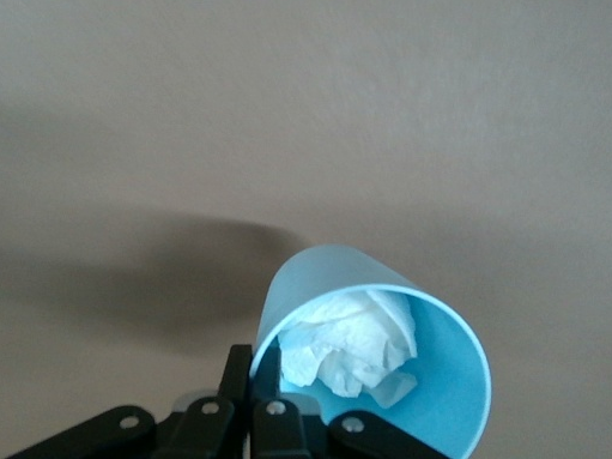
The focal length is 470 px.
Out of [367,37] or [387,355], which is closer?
[387,355]

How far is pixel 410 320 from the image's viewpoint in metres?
0.18

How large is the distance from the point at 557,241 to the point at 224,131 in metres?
0.21

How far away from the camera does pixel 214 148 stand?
0.777 ft

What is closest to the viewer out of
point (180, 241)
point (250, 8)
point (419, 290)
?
point (419, 290)

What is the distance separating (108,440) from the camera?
0.10 m

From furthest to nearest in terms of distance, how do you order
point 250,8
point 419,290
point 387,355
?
1. point 250,8
2. point 387,355
3. point 419,290

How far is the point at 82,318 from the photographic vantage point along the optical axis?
24.4 cm

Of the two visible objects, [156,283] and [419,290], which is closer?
[419,290]

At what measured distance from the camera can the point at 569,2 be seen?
0.26 metres

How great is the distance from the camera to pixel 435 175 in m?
0.26

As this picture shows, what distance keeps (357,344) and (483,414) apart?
0.160ft

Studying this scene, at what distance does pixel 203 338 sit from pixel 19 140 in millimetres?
139

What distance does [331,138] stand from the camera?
0.25 m

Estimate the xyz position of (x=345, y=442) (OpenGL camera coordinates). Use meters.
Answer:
(0.009, -0.049, -0.108)

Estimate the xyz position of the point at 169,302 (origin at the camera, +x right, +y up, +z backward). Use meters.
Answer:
(-0.075, -0.040, -0.252)

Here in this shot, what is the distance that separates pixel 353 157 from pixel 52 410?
8.61 inches

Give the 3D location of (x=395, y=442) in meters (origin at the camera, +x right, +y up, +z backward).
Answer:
(0.020, -0.049, -0.108)

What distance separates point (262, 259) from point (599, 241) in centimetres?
21.3

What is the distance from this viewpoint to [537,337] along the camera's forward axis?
12.14 inches

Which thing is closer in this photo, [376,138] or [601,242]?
[376,138]

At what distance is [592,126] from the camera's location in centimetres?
27.7

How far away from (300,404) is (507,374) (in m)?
0.23
